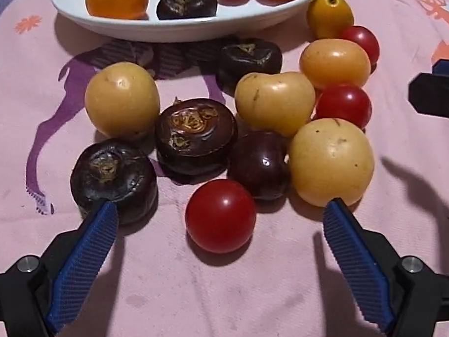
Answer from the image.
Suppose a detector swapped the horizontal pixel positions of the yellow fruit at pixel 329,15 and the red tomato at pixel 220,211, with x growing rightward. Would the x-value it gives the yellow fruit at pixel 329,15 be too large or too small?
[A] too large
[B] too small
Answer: B
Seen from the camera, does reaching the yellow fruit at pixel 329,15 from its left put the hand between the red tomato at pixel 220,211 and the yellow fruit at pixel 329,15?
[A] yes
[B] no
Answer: A
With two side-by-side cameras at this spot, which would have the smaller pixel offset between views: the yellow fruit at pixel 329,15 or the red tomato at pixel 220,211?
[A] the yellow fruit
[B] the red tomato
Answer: A
